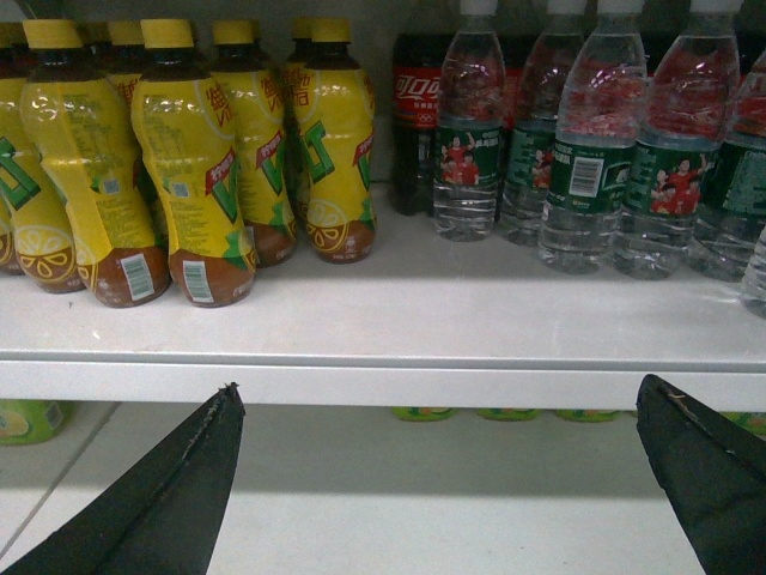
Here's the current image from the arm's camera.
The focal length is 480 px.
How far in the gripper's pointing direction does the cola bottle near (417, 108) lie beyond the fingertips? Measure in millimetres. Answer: 447 millimetres
